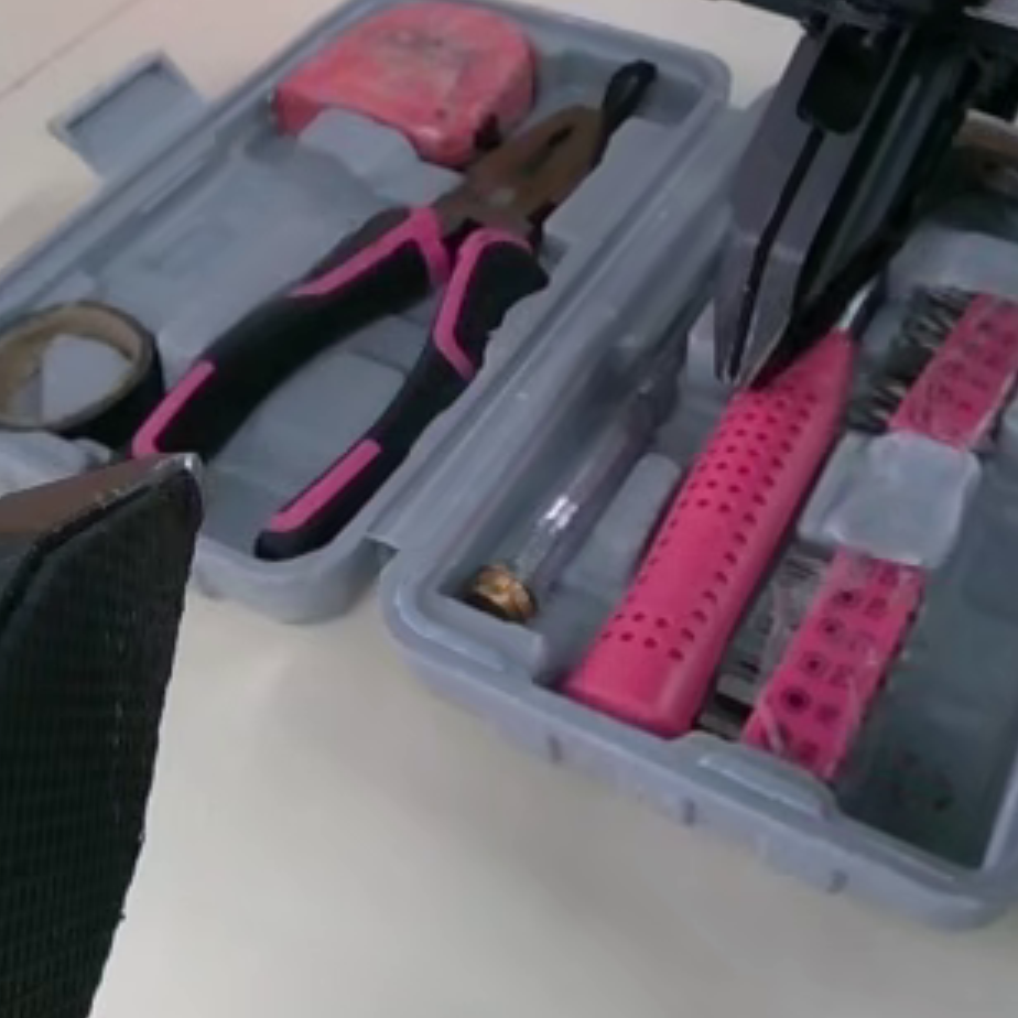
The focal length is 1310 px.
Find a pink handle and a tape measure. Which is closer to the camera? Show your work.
Pink handle: at (712, 533), depth ≈ 24.1 cm
Tape measure: at (414, 67), depth ≈ 35.4 cm
Depths: 24.1 < 35.4
Closer: pink handle
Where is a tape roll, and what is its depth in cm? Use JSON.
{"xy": [61, 371], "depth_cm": 29.4}
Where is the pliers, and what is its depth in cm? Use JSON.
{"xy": [444, 355], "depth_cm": 28.0}
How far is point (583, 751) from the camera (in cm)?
21.5
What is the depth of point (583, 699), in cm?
21.9
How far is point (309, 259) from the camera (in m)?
0.313
